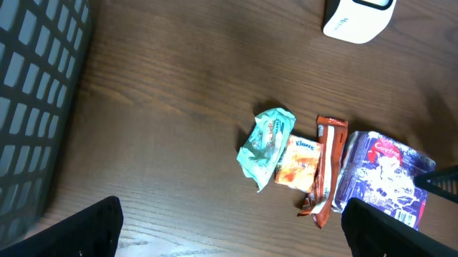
<question>Viewed from the camera, which direction does the white barcode scanner move if it trades places with the teal packet near (260,153): left or right?</question>
<answer>left</answer>
<question>If the image is covered over from the bottom upward, is the orange packet near (333,128) hidden before the white barcode scanner?</question>
<answer>yes</answer>
<question>Which would a vertical shutter slit moving right-to-left across the frame expose last, the white barcode scanner or the teal packet near (260,153)?</question>
<answer>the teal packet</answer>
<question>Suppose you stand behind the camera facing the same way. Which shoulder, left or right, is the orange packet near (333,128) farther from?</question>
<answer>left</answer>
